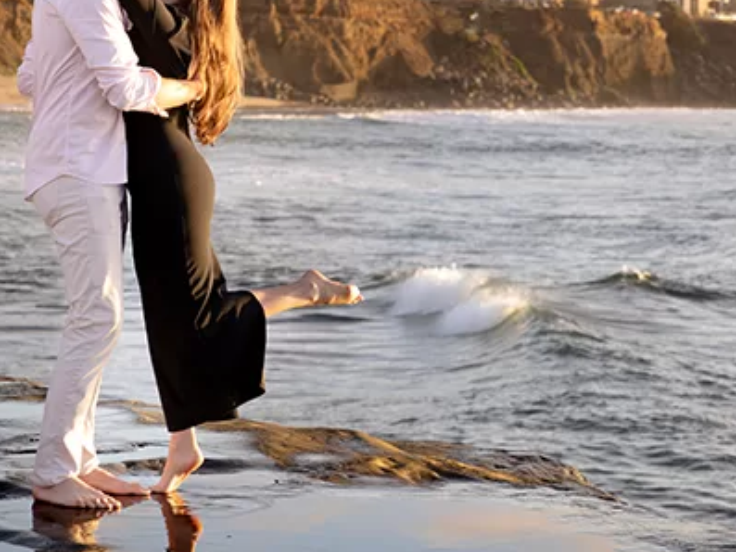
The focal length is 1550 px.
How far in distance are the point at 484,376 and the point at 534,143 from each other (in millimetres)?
41392

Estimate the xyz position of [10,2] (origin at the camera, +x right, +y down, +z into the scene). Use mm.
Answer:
(-18099, -13837, 79458)

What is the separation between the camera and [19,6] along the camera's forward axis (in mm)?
80010

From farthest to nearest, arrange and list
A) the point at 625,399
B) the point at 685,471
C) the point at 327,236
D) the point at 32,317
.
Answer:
the point at 327,236
the point at 32,317
the point at 625,399
the point at 685,471

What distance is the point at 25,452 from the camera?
5690mm

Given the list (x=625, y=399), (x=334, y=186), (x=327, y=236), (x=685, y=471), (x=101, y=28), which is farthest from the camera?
(x=334, y=186)

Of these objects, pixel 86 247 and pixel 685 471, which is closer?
pixel 86 247

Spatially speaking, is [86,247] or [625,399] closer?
[86,247]

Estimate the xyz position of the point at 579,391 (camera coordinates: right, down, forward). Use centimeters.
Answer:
(142, 78, 1041)

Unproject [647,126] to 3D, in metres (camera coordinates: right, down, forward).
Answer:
(12.55, -6.69, 69.45)

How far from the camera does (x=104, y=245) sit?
183 inches

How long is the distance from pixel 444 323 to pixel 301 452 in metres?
7.81

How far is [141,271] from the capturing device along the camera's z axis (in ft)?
15.6

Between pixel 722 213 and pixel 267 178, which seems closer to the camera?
pixel 722 213

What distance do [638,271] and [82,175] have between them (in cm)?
1298

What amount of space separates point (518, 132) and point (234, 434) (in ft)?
180

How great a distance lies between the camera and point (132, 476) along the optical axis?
17.7 ft

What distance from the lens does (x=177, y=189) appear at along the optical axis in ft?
15.3

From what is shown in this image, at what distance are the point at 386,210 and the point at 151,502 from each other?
21658 millimetres

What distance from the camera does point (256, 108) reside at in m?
76.3

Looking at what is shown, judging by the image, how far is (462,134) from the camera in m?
58.0

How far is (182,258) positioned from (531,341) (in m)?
7.78

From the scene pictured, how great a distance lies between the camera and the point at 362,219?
80.6ft
